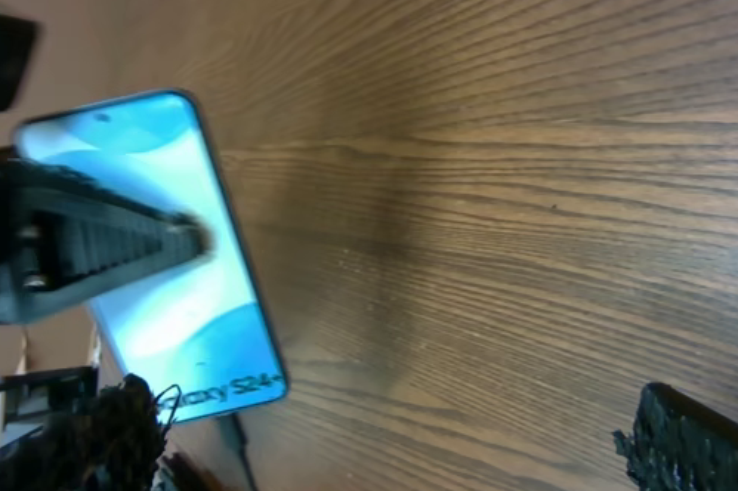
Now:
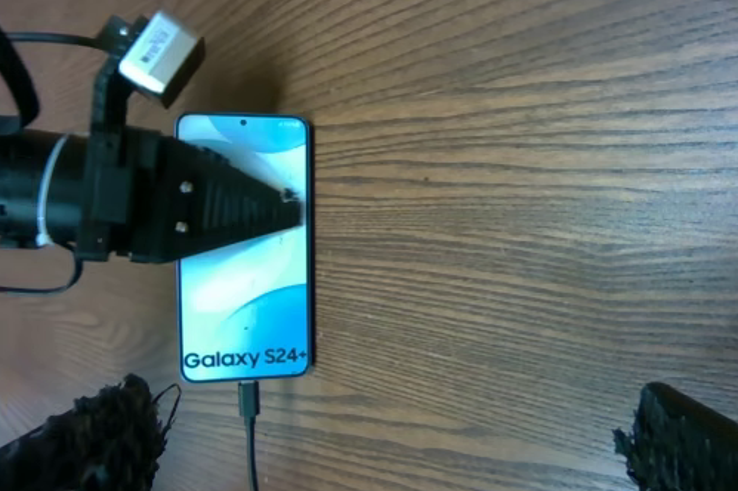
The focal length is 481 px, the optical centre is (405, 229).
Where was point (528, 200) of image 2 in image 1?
[667, 241]
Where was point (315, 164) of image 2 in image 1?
[436, 179]
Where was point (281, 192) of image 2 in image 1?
moved
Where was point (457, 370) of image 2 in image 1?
[566, 403]
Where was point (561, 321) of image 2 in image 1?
[691, 372]
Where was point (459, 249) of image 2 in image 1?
[582, 281]
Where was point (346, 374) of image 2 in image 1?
[445, 388]
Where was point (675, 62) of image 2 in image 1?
out of view
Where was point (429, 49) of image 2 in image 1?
[571, 77]
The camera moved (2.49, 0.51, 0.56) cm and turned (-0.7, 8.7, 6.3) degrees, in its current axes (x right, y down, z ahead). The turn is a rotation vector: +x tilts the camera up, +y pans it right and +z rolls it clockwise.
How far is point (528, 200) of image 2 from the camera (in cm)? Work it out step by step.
Same point in image 1: (667, 241)
Lens distortion: small
Without the rotation = (667, 241) rotated by (0.7, -8.7, -6.3) degrees = (578, 211)
Shift in x = 578 - 528 = 50 px
Pixels from centre = 578 - 405 = 173 px
Depth = (focal length * move right - pixels from centre * move ahead) / shift = (481 * 2.49 - 173 * 0.56) / 50 = (1197.69 - 96.88) / 50 = 1100.81 / 50 = 22.0 cm
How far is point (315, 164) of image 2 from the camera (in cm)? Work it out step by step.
Same point in image 1: (436, 179)
Lens distortion: small
Without the rotation = (436, 179) rotated by (0.7, -8.7, -6.3) degrees = (357, 174)
Shift in x = 357 - 315 = 42 px
Pixels from centre = 357 - 405 = -48 px
Depth = (focal length * move right - pixels from centre * move ahead) / shift = (481 * 2.49 - (-48) * 0.56) / 42 = (1197.69 - (-26.88)) / 42 = 1224.57 / 42 = 29.2 cm
